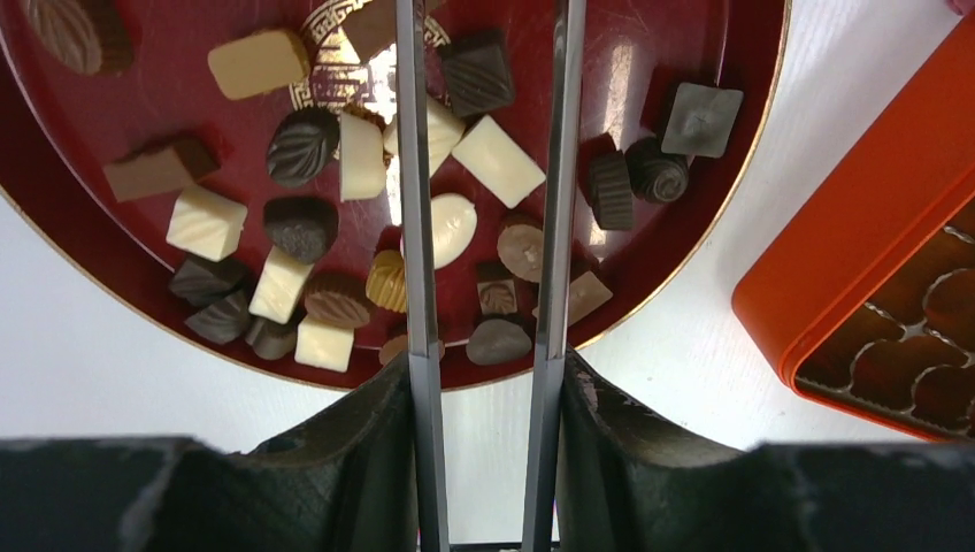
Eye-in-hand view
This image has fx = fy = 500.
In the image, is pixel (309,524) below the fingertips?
yes
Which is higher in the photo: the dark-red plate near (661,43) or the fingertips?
the dark-red plate near (661,43)
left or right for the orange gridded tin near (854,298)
right
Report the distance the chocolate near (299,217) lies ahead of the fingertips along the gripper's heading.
~7.7cm
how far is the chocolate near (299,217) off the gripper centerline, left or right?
left by 8.2cm
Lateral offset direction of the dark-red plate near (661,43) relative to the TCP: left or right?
right
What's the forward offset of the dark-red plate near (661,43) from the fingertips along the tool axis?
~11.1cm
